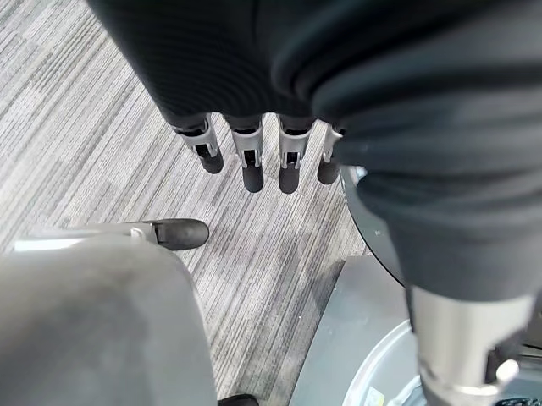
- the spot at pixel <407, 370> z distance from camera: 0.359m.
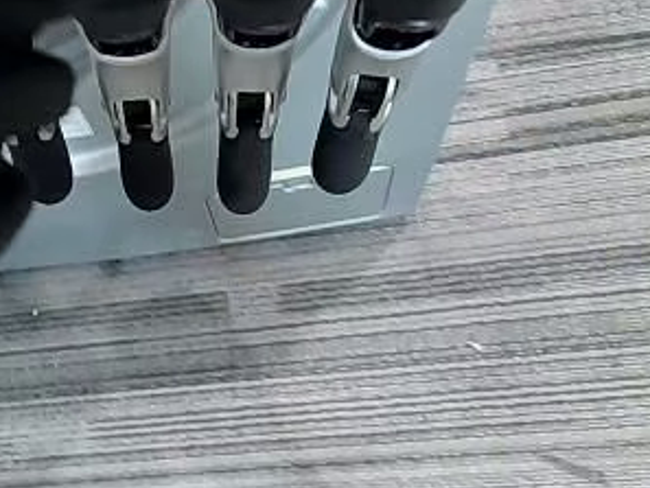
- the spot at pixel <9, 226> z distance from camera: 0.070m.
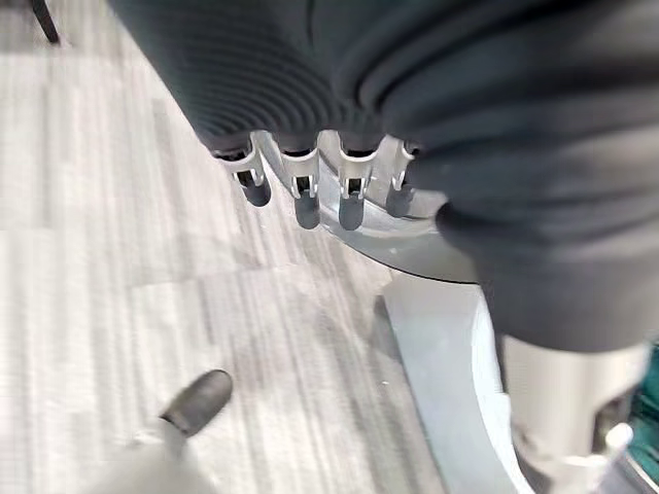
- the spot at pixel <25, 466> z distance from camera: 0.412m.
